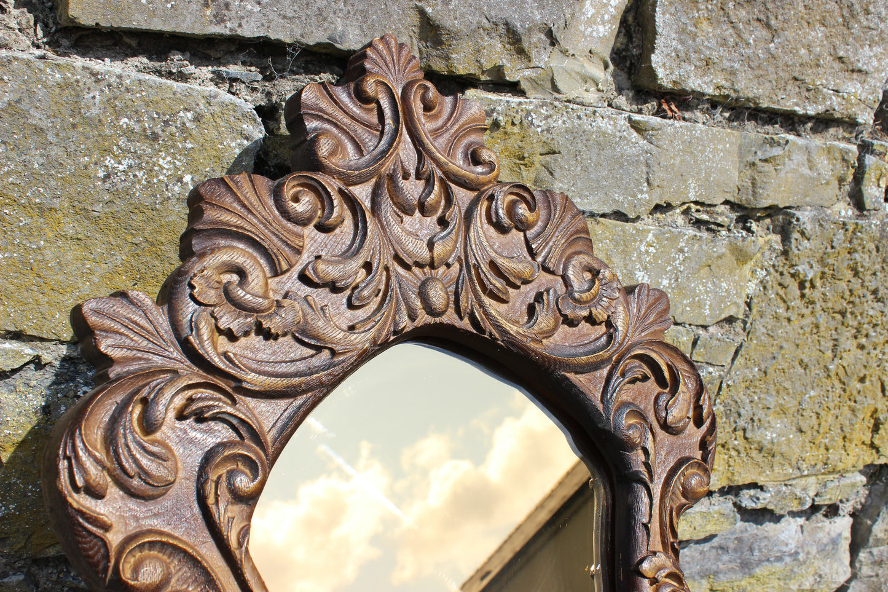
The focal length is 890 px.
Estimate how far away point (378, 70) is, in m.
0.621
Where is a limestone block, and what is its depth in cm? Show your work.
Position in the image: (657, 160)
Opposite edges: (487, 139), (849, 181)
Size in the image = sqrt((849 - 487)^2 + (181 - 139)^2) = 364 px
Actual size: about 33.0 cm
Distance from the camera = focal length * actual size / size in the image = 890 * 33.0 / 364 = 80.7 cm
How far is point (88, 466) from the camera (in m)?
0.488
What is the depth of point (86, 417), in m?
0.495
